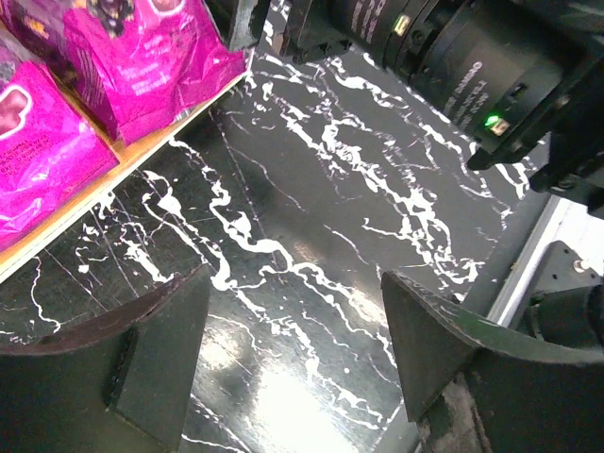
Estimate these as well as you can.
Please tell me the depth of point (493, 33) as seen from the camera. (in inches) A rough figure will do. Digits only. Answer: 5
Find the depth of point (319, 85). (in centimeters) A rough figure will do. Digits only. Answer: 39
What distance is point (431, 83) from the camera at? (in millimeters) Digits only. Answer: 156
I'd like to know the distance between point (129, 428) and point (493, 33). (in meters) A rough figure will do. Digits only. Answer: 0.17
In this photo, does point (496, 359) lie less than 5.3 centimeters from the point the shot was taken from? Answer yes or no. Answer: no
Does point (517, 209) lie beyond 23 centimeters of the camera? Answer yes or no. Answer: yes
